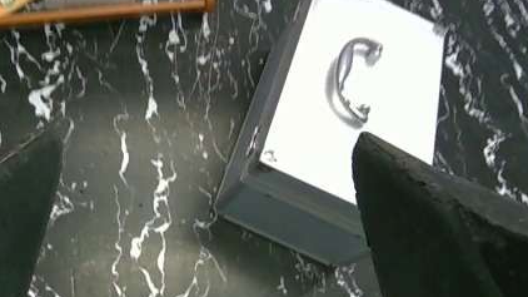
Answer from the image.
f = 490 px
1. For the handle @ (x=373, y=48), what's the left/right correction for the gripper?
6.5 inches right.
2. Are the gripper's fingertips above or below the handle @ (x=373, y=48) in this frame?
Below.
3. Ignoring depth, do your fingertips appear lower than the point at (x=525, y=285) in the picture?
No.
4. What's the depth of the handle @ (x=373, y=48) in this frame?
19.5 inches.
